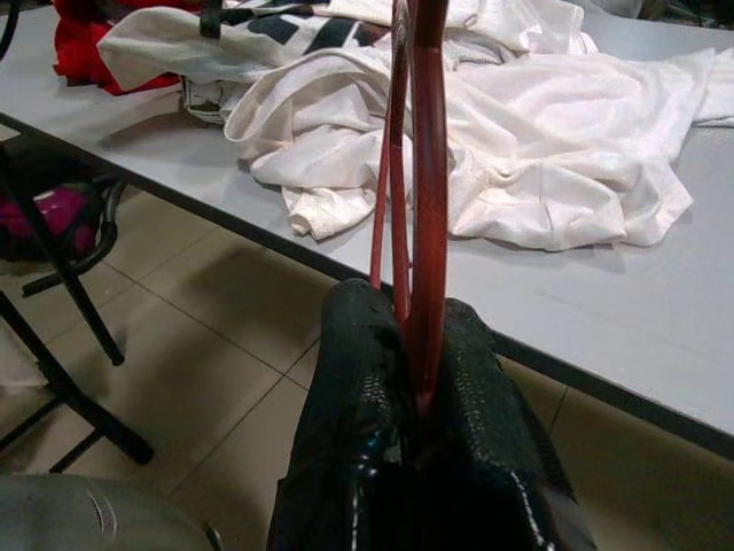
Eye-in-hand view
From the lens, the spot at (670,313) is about 26.0 cm away.
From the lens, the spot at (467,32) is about 42.2 cm away.
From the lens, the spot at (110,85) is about 50.4 cm away.
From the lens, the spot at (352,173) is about 32.5 cm away.
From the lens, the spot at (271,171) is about 33.5 cm away.
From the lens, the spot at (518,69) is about 42.8 cm away.
